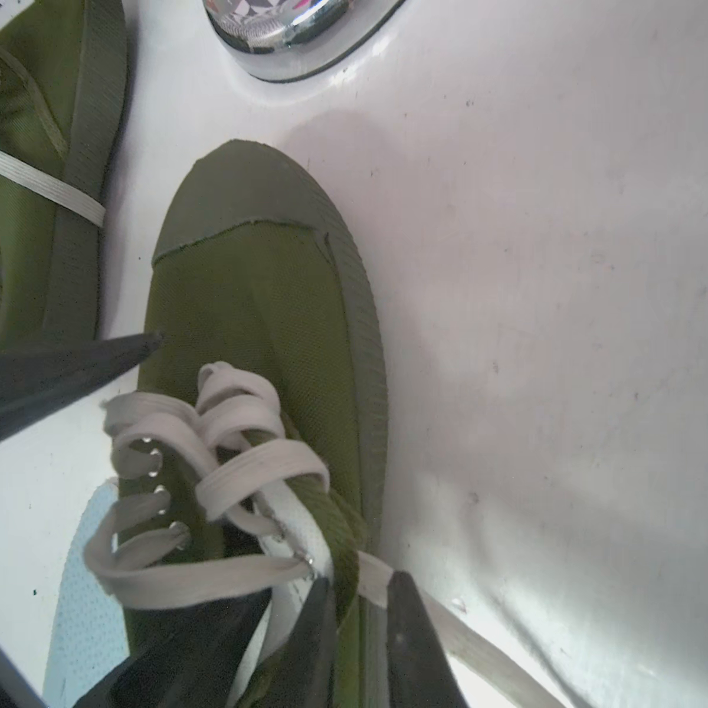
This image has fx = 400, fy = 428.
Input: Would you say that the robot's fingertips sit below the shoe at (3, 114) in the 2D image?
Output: yes
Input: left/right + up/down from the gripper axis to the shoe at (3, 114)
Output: 19.9 cm left, 10.7 cm up
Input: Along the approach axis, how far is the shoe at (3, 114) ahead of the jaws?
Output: 21.3 cm
